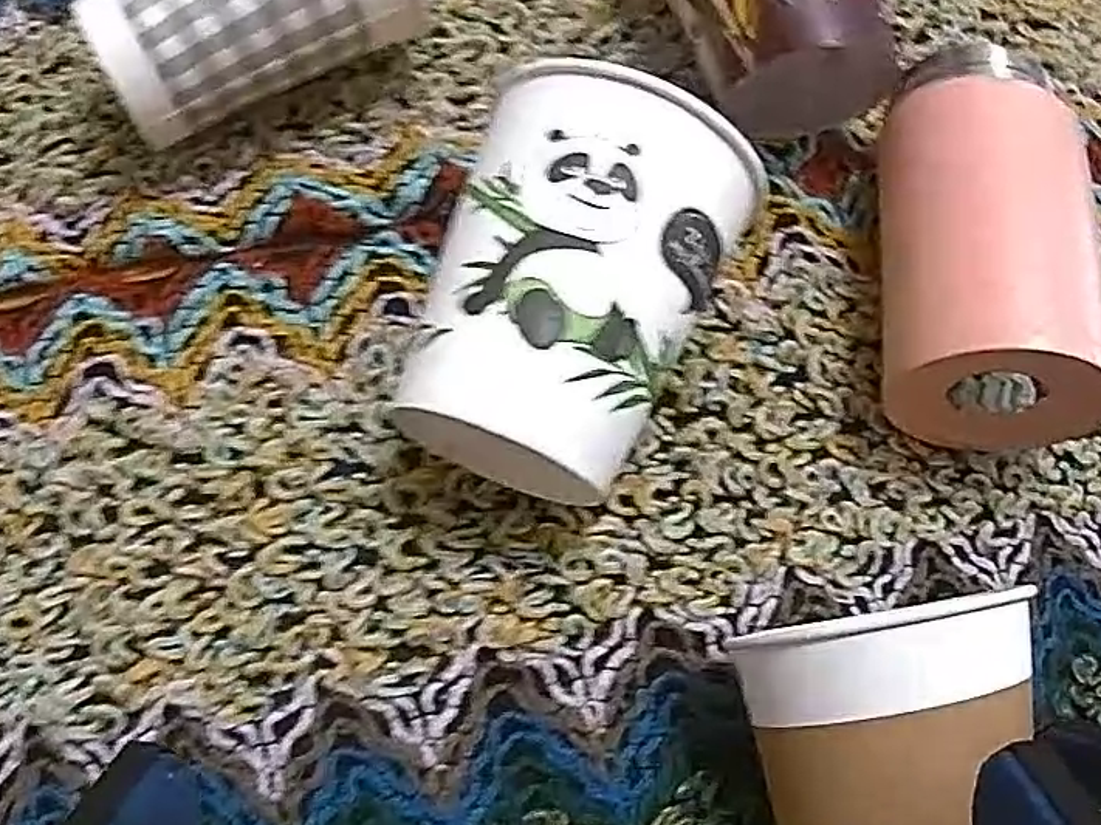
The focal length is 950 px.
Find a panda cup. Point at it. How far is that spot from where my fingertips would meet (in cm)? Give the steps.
Where the fingertips would meet: at (575, 730), depth ~ 13.1 cm
Panda cup: at (603, 205), depth ~ 19.2 cm
Ahead = object depth - fingertip depth = 19.2 - 13.1 = 6.1 cm
Right of the fingertips ~ 0.6 cm
Down from the fingertips ~ -9.2 cm
Straight-line distance = sqrt(ahead**2 + right**2 + down**2) = sqrt(6.1**2 + 0.6**2 + (-9.2)**2) = 11.1 cm
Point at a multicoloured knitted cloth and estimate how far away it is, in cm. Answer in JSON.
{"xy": [27, 463], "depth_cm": 22.4}
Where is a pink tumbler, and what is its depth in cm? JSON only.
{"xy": [999, 324], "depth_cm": 20.4}
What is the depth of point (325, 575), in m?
0.227
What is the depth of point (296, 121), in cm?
26.4
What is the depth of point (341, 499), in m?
0.234
